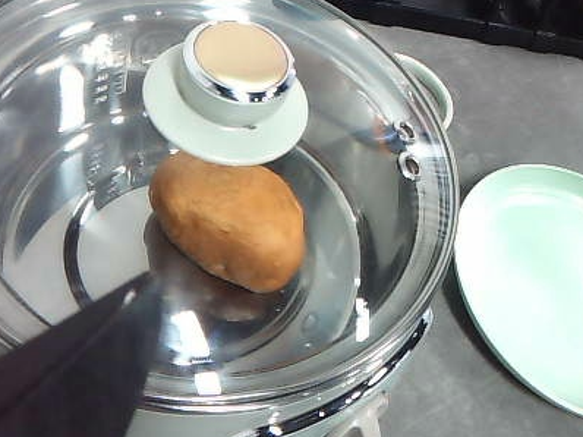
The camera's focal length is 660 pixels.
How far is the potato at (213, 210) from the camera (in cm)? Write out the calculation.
Actual size ≈ 9.0 cm
Edges: (149, 184), (305, 248)
Size in the image = sqrt((305 - 149)^2 + (248 - 184)^2) = 169 px
Distance = focal length * actual size / size in the image = 660 * 9.0 / 169 = 35.1 cm
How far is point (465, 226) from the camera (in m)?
0.504
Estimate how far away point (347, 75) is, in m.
0.396
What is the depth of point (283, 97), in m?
0.281
